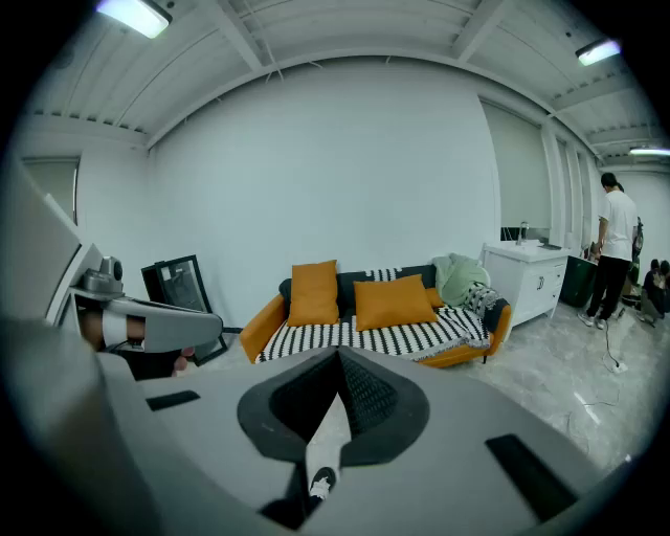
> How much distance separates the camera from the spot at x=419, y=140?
approximately 1056mm
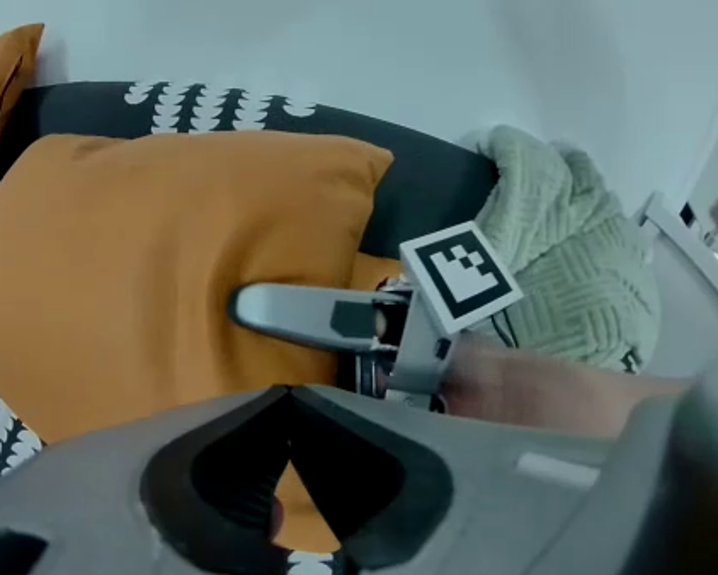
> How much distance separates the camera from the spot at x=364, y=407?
approximately 93mm
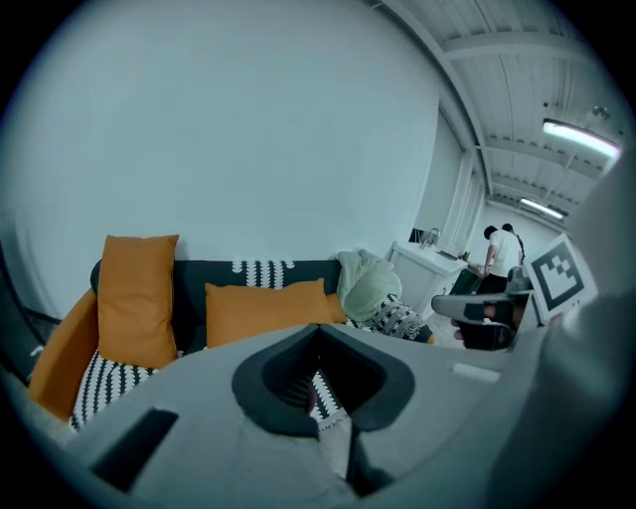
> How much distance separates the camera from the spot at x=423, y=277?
approximately 1017mm
